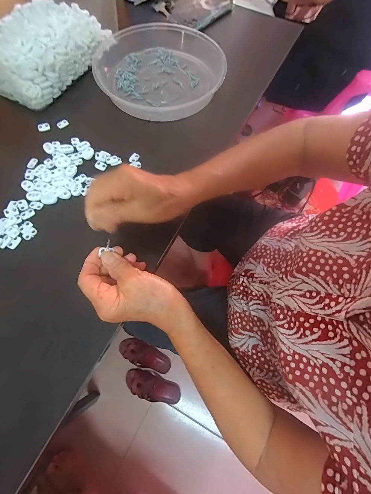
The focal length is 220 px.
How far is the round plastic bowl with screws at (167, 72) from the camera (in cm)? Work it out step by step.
Edges: (92, 71), (226, 71)
Actual span ≈ 25.4 cm
Apparent span = 226 − 92 = 134 px
Depth = focal length × actual span / apparent span = 220 × 25.4 / 134 = 41.7 cm
